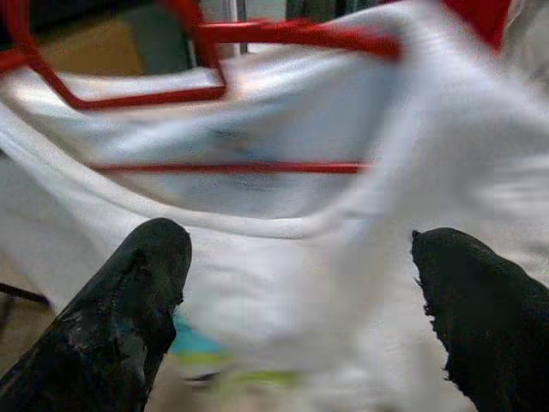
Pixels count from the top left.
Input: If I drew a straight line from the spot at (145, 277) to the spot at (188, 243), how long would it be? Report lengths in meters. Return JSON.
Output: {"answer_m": 0.026}
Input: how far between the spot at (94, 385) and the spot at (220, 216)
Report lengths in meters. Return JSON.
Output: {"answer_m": 0.148}
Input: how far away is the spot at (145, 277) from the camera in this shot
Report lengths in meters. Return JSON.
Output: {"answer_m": 0.075}
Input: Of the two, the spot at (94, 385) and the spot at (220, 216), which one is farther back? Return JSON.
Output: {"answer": "spot at (220, 216)"}
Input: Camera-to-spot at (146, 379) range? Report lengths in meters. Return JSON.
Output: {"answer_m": 0.072}
